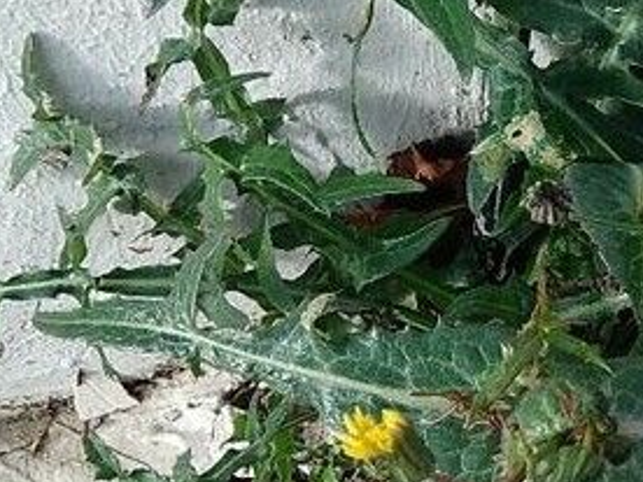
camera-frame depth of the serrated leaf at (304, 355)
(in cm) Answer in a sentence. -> Seen from the camera, the serrated leaf at (304, 355) lies at a depth of 51.1 centimetres.
